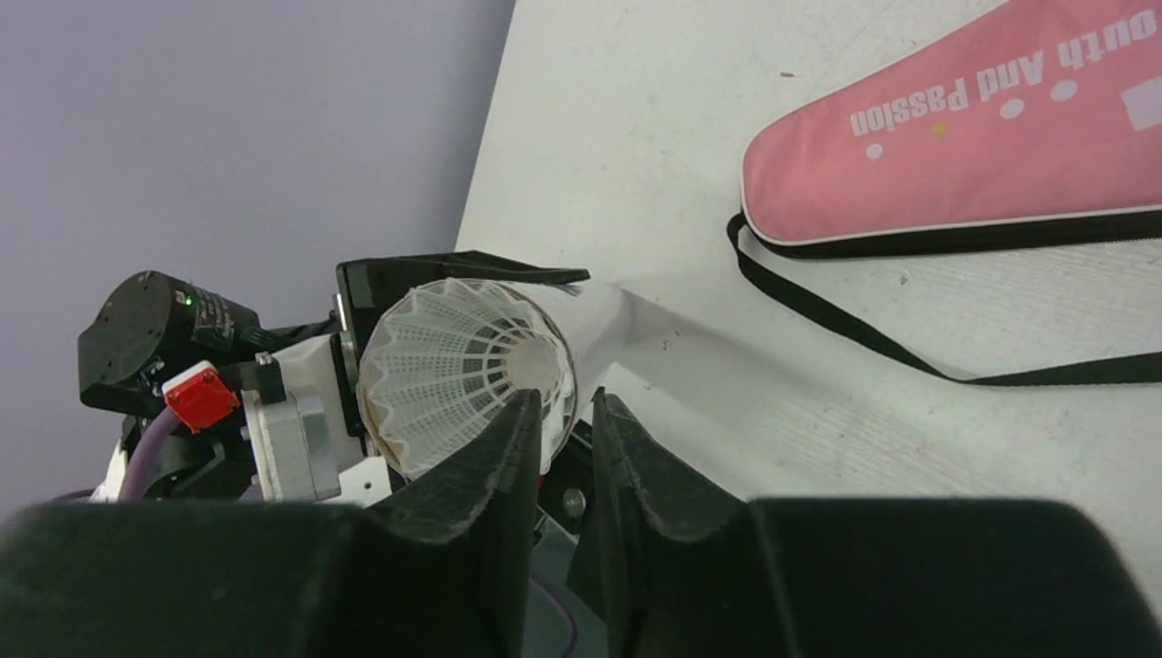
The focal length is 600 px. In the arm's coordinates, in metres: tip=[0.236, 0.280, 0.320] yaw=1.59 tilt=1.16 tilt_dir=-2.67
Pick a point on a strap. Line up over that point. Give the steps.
Strap: at (1135, 369)
Where the gripper would land: (927, 389)
Gap right in the picture ≈ 0.098 m
Gap up in the picture ≈ 0.011 m
Picture right, in the arm's axes = (cos(yaw), sin(yaw)) = (cos(1.59), sin(1.59)) = (-0.019, 1.000)
Picture up, in the arm's axes = (-sin(yaw), cos(yaw)) = (-1.000, -0.019)
Move = gap right × picture right + gap up × picture up = 0.098 × (-0.019, 1.000) + 0.011 × (-1.000, -0.019) = (-0.013, 0.098) m
Target = tip + move = (0.236, 0.280) + (-0.013, 0.098) = (0.223, 0.378) m
Length of the move = √((-0.013)² + 0.098²) = 0.099 m
Already lined up (within 0.02 m)? 0.099 ≥ 0.02, so no
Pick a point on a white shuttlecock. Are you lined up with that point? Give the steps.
White shuttlecock: at (466, 346)
Where the gripper would land: (927, 389)
Gap right in the picture ≈ -0.058 m
Gap up in the picture ≈ 0.017 m
Picture right, in the arm's axes = (cos(yaw), sin(yaw)) = (cos(1.59), sin(1.59)) = (-0.019, 1.000)
Picture up, in the arm's axes = (-sin(yaw), cos(yaw)) = (-1.000, -0.019)
Move = gap right × picture right + gap up × picture up = -0.058 × (-0.019, 1.000) + 0.017 × (-1.000, -0.019) = (-0.016, -0.058) m
Target = tip + move = (0.236, 0.280) + (-0.016, -0.058) = (0.220, 0.222) m
Length of the move = √((-0.016)² + (-0.058)²) = 0.060 m
Lined up (within 0.02 m)? 0.060 ≥ 0.02, so no
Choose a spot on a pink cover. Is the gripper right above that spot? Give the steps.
Pink cover: at (998, 130)
Where the gripper would land: (927, 389)
Gap right in the picture ≈ 0.049 m
Gap up in the picture ≈ 0.152 m
Picture right, in the arm's axes = (cos(yaw), sin(yaw)) = (cos(1.59), sin(1.59)) = (-0.019, 1.000)
Picture up, in the arm's axes = (-sin(yaw), cos(yaw)) = (-1.000, -0.019)
Move = gap right × picture right + gap up × picture up = 0.049 × (-0.019, 1.000) + 0.152 × (-1.000, -0.019) = (-0.153, 0.046) m
Target = tip + move = (0.236, 0.280) + (-0.153, 0.046) = (0.083, 0.326) m
Length of the move = √((-0.153)² + 0.046²) = 0.160 m
Lined up (within 0.02 m)? 0.160 ≥ 0.02, so no
